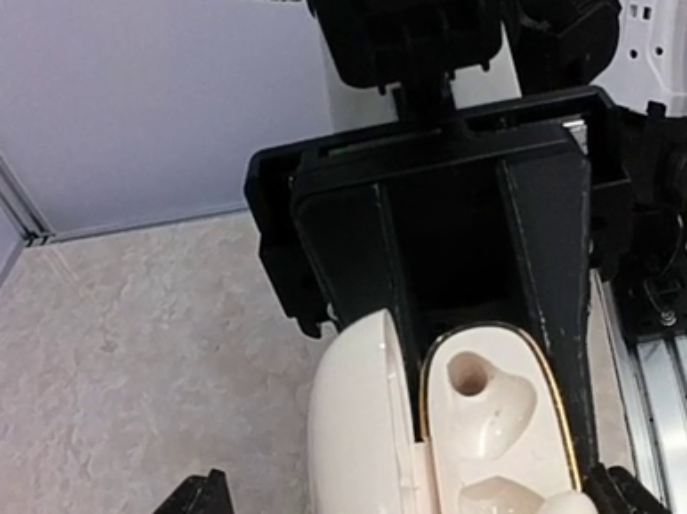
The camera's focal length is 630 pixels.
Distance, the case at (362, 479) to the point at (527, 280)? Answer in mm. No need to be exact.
55 mm
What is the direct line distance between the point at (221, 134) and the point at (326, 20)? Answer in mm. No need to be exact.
642 mm
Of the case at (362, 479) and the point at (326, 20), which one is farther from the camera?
The point at (326, 20)
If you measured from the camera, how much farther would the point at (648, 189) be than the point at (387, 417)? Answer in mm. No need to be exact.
309 mm
